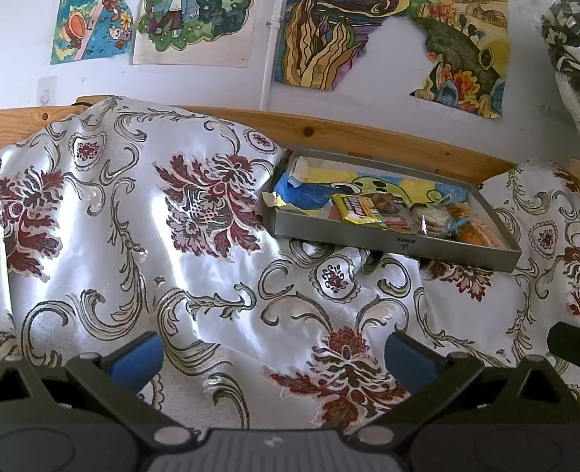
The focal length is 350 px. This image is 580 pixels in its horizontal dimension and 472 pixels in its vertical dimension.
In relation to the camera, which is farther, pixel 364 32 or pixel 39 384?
pixel 364 32

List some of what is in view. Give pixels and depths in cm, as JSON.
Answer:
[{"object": "wooden rail", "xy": [347, 132], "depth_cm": 63.2}, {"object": "snacks", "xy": [408, 219], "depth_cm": 43.7}, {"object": "grey tray", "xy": [393, 244], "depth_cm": 42.5}, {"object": "floral cloth", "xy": [121, 226], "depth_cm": 32.1}]

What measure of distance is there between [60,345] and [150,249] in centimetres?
12.5

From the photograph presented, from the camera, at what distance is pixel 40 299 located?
0.210 m

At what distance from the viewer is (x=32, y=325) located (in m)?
0.187

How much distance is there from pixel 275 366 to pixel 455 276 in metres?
0.264

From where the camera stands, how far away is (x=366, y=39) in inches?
24.79

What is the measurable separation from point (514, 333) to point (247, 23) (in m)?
0.719

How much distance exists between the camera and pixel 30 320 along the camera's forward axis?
189mm

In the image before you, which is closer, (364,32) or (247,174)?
(247,174)

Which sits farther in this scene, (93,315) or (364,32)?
(364,32)

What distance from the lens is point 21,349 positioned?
0.168m

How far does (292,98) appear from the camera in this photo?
67.3 cm

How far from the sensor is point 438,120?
2.238 ft

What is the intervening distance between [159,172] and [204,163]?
7.7cm

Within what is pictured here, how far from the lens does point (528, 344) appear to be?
0.328 meters

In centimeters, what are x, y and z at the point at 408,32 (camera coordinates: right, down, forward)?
(25.7, -43.8, 62.1)

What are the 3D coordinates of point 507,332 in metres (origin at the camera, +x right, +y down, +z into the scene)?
(0.272, 0.116, 0.358)
